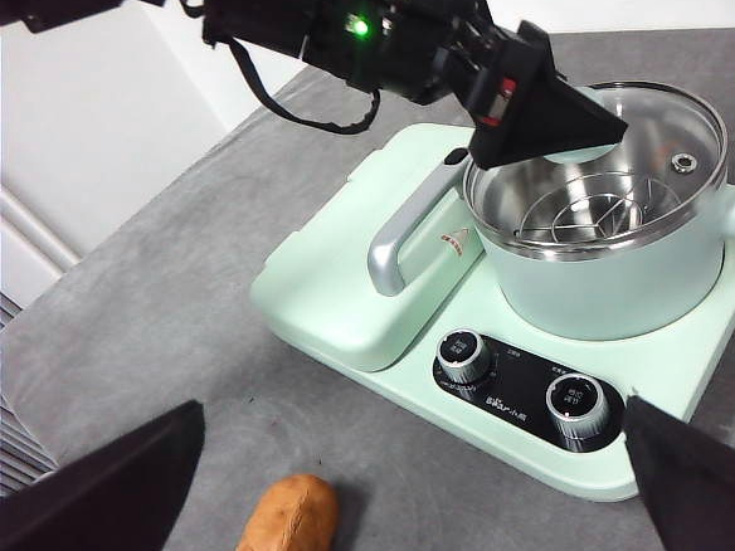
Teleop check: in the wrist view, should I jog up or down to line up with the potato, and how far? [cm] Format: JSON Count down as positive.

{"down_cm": 21.8}

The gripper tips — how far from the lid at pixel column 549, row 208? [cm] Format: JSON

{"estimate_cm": 28.4}

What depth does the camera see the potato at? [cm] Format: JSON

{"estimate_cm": 36.3}

